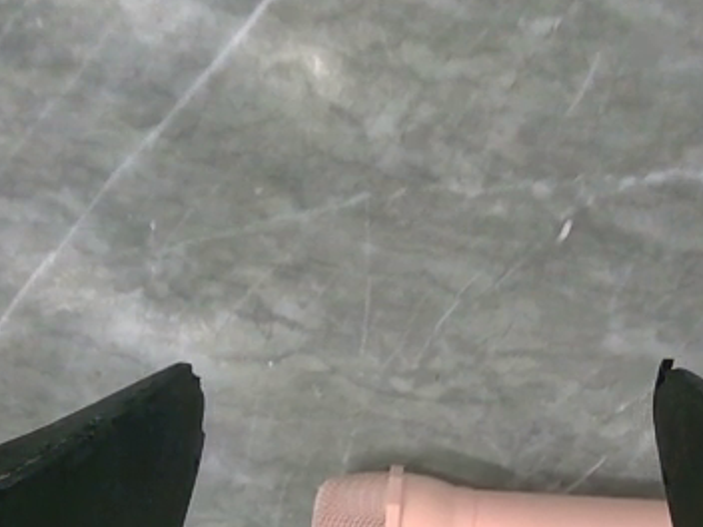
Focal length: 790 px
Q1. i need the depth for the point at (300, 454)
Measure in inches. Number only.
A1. 13.6

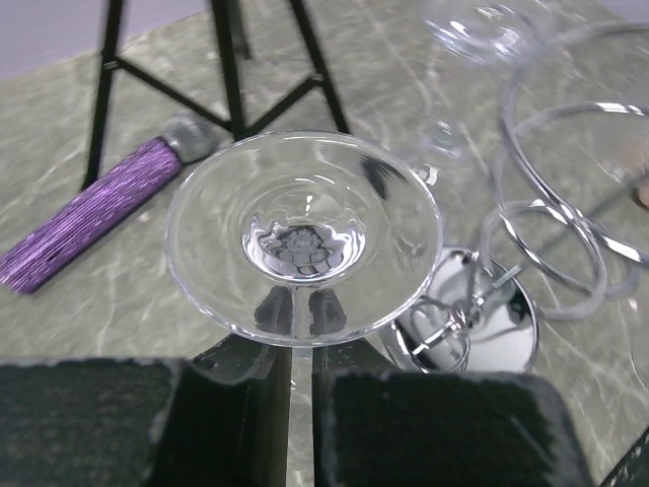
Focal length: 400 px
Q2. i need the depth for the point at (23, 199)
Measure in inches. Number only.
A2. 15.7

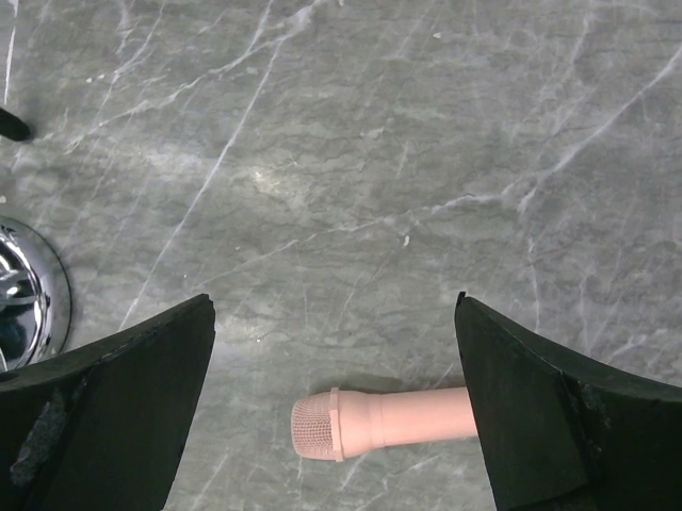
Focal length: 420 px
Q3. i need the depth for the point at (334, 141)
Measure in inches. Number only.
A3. 12.5

